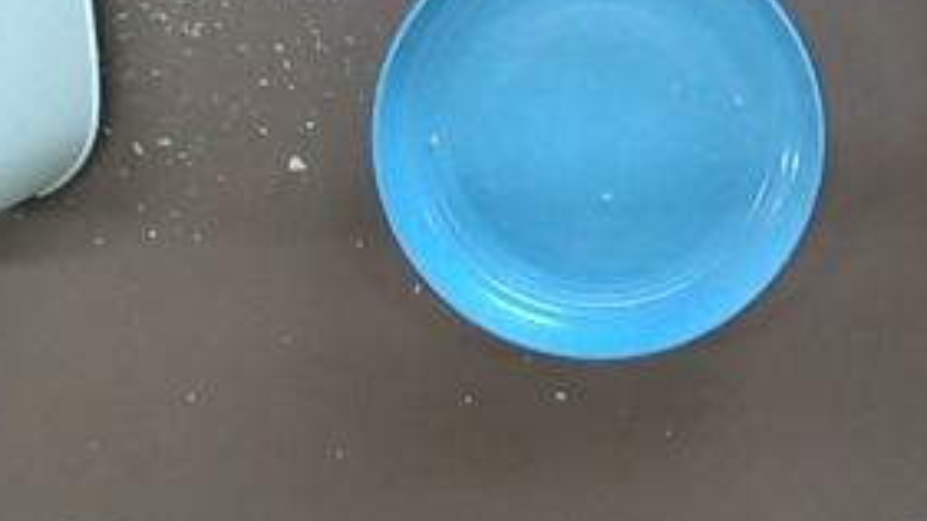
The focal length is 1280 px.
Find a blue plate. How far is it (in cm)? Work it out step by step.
Pixel: (598, 97)
Opposite edges: (374, 136), (823, 136)
Apparent span = 823 - 374 = 449 px
True span ~ 19.7 cm
Distance from the camera = focal length * true span / apparent span = 1280 * 19.7 / 449 = 56.2 cm
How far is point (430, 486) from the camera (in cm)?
60.9
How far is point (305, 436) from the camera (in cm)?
60.7
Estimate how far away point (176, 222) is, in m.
0.593
